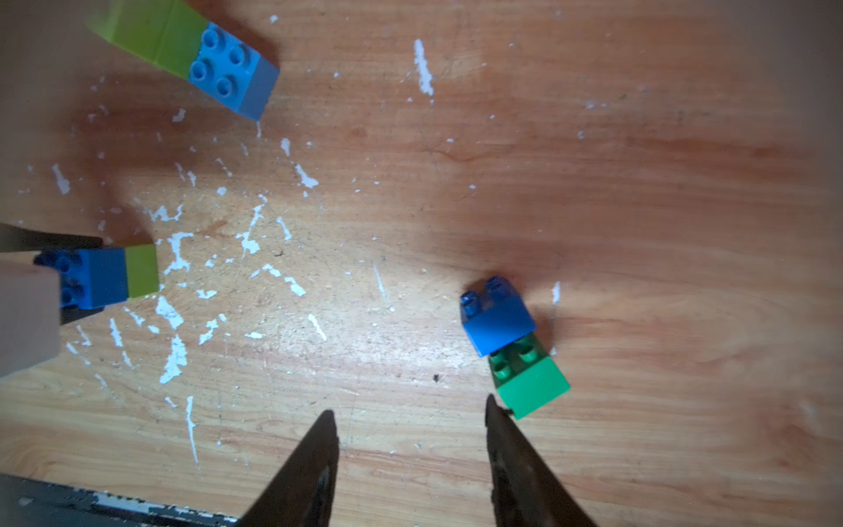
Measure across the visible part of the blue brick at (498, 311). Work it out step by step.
Actual size: about 3.1 cm
Edges: (465, 330), (522, 299)
Size in pixels = sqrt((522 - 465)^2 + (330 - 299)^2) = 65 px
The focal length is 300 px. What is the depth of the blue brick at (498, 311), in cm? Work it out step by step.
Depth = focal length * actual size / size in pixels = 300 * 3.1 / 65 = 14.3 cm
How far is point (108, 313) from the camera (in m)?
0.213
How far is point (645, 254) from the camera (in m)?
0.165
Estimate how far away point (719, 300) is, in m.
0.164
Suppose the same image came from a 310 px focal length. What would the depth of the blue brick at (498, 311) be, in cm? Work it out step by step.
Depth = focal length * actual size / size in pixels = 310 * 3.1 / 65 = 14.8 cm
